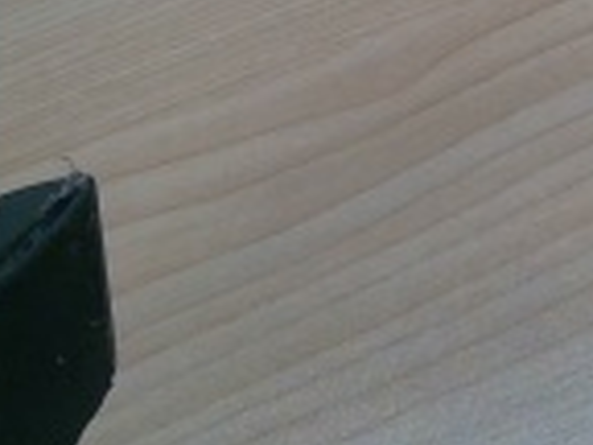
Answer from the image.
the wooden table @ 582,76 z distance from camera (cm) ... 18
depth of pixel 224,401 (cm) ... 17
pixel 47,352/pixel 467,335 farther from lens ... pixel 467,335
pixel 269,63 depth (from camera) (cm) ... 21
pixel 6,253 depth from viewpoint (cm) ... 9
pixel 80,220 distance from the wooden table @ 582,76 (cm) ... 12
